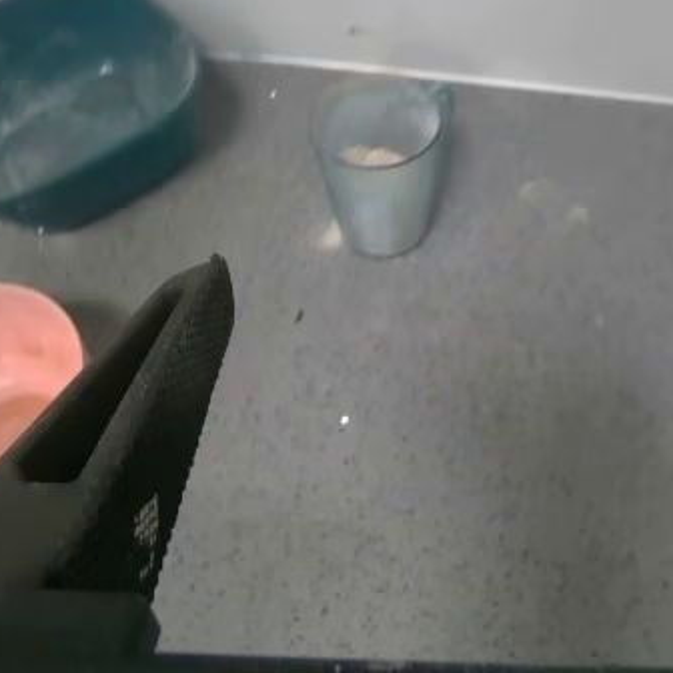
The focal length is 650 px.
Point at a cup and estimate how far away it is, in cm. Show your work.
Location: (381, 119)
Edge pixels: (371, 254), (385, 79)
Span in pixels = sqrt((385 - 371)^2 + (254 - 79)^2) = 176 px
Real span ≈ 12.0 cm
Distance = focal length * real span / span in pixels = 650 * 12.0 / 176 = 44.3 cm
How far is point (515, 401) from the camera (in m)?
0.429
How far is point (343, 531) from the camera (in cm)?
39.1
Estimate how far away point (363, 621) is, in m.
0.367
